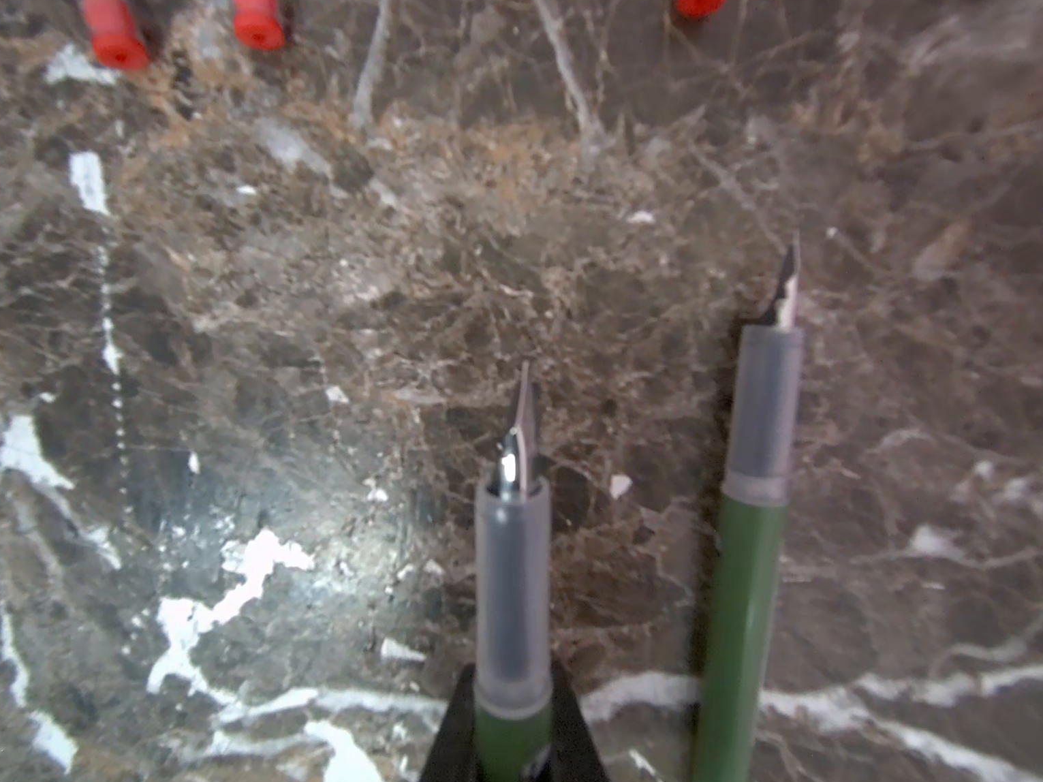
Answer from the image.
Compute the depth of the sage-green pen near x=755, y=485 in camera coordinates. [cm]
8.7 cm.

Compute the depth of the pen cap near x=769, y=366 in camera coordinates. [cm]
8.4 cm.

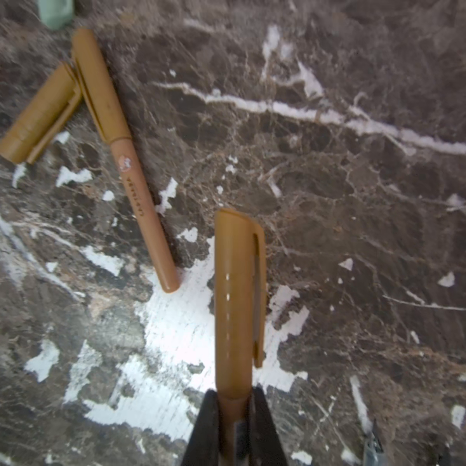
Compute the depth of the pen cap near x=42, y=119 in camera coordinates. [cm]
14.1 cm.

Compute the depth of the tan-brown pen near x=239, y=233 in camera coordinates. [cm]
8.2 cm.

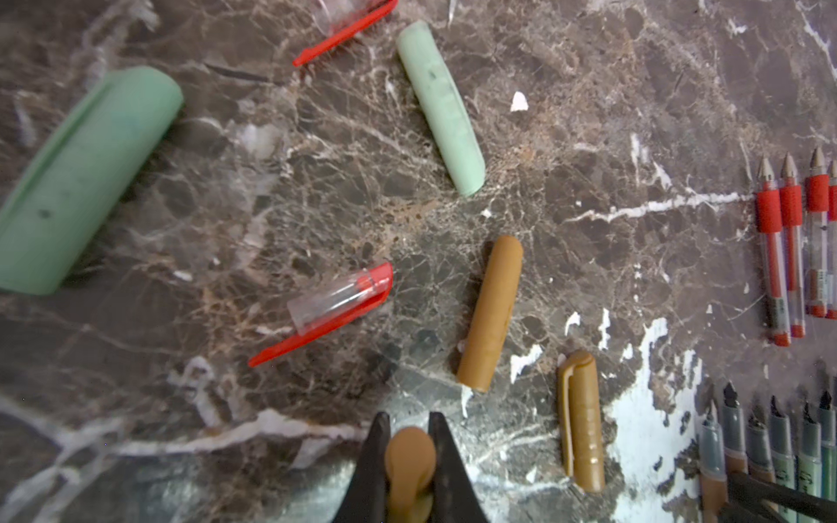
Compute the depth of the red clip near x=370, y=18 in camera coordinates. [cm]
10.2 cm.

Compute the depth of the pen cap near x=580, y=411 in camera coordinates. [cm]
13.5 cm.

